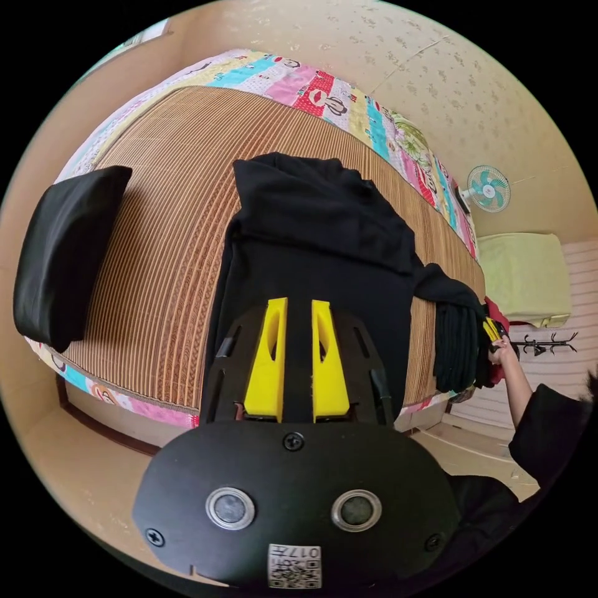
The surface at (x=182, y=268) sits 25 centimeters from the camera.
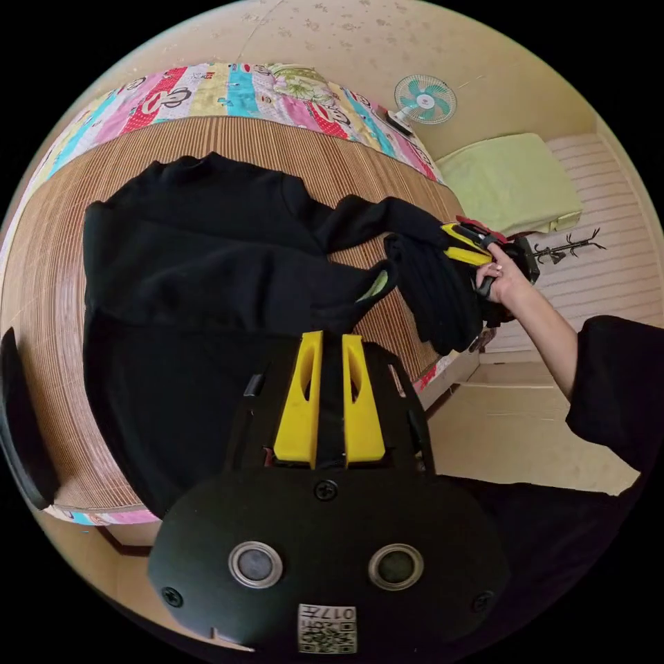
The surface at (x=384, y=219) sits 38 centimeters from the camera.
